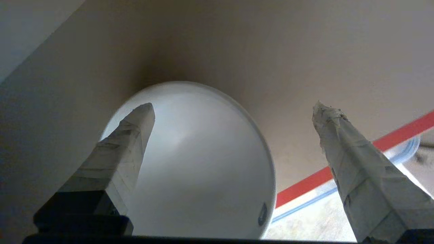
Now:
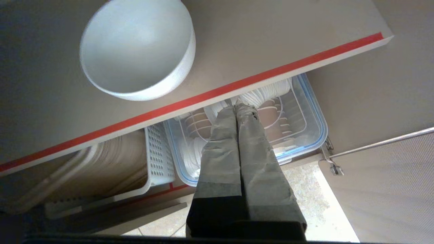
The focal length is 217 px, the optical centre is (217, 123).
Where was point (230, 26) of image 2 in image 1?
[294, 70]
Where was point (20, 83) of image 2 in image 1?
[39, 208]
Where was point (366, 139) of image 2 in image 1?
out of view
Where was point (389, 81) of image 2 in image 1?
out of view
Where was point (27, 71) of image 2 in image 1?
[40, 190]
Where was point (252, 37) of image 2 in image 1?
[338, 83]
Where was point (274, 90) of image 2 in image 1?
hidden
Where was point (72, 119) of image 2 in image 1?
out of view
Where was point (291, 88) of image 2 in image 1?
hidden
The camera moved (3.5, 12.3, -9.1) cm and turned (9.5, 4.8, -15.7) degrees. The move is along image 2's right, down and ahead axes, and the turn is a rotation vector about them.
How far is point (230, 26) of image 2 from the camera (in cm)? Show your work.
In image 1: (294, 70)
Lens distortion: small
With the camera's turn undone = (294, 70) rotated by (-9.5, -4.8, 15.7) degrees = (279, 127)
Disparity in y = 127 - 26 = 101 px
Pixels from centre = 127 - 123 = 4 px
Depth = (focal length * move down - pixels from centre * move ahead) / disparity = (217 * 12.3 - 4 * (-9.1)) / 101 = (2669.1 - (-36.4)) / 101 = 2705.5 / 101 = 26.8 cm
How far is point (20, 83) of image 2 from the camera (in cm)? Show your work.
In image 1: (39, 208)
Lens distortion: small
With the camera's turn undone = (39, 208) rotated by (-9.5, -4.8, 15.7) degrees = (-32, 197)
Disparity in y = 197 - 83 = 114 px
Pixels from centre = 197 - 123 = 74 px
Depth = (focal length * move down - pixels from centre * move ahead) / disparity = (217 * 12.3 - 74 * (-9.1)) / 114 = (2669.1 - (-673.4)) / 114 = 3342.5 / 114 = 29.3 cm
